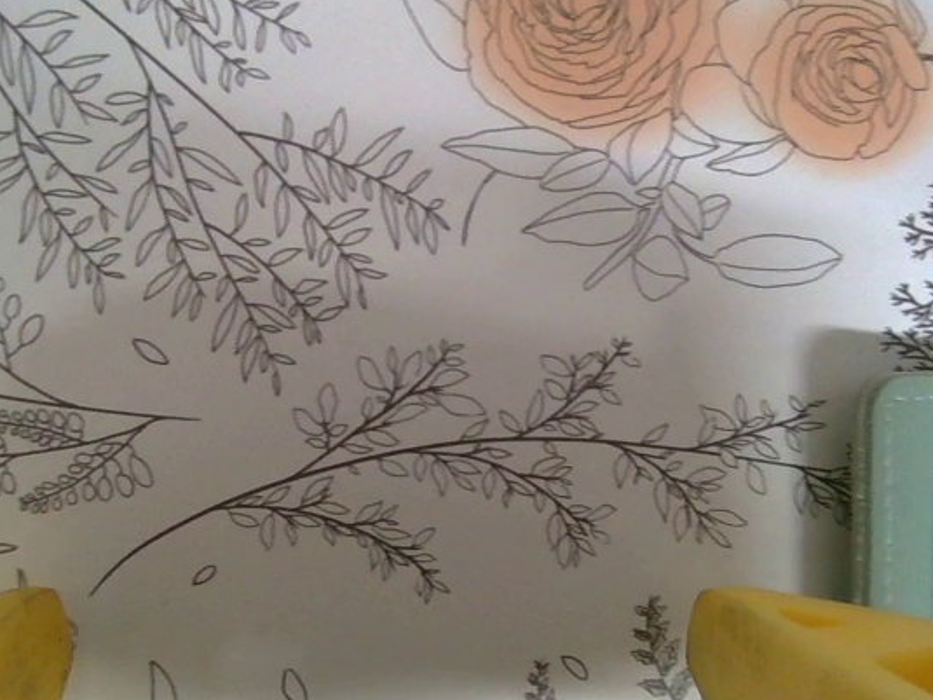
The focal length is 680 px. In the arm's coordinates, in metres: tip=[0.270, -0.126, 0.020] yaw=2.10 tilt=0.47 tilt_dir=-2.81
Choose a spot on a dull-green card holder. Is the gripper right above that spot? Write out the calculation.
Dull-green card holder: at (898, 439)
Spot straight below the gripper: (398, 594)
Gap right in the picture ≈ 0.075 m
Gap up in the picture ≈ 0.022 m
Picture right, in the arm's axes = (cos(yaw), sin(yaw)) = (cos(2.10), sin(2.10)) = (-0.505, 0.863)
Picture up, in the arm's axes = (-sin(yaw), cos(yaw)) = (-0.863, -0.505)
Move = gap right · picture right + gap up · picture up = 0.075 · (-0.505, 0.863) + 0.022 · (-0.863, -0.505) = (-0.057, 0.054) m
Target = tip + move = (0.270, -0.126) + (-0.057, 0.054) = (0.213, -0.072) m
Distance to move = √((-0.057)² + 0.054²) = 0.079 m
Lined up (within 0.02 m)? 0.079 ≥ 0.02, so no
